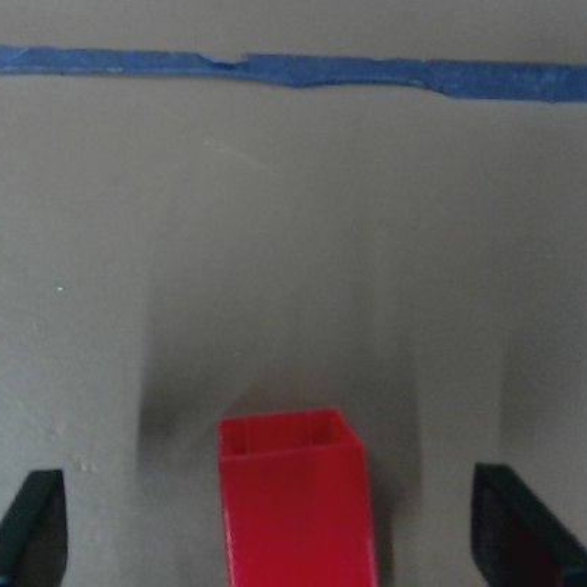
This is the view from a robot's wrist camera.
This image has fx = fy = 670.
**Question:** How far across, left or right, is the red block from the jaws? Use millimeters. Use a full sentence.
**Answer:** Lining my fingers up with the red block takes a sideways move of 5 mm right.

